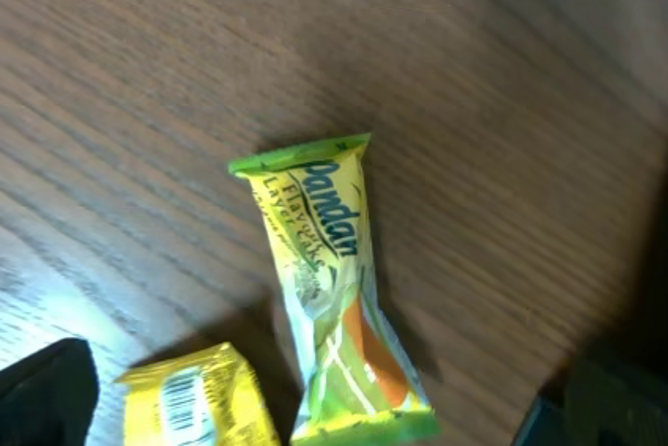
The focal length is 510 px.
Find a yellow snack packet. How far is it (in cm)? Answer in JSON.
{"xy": [200, 429], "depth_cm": 17.6}
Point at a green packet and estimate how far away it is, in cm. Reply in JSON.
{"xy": [364, 415], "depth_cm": 18.8}
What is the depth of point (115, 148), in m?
0.205
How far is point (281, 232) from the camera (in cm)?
19.2
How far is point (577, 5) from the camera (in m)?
0.233
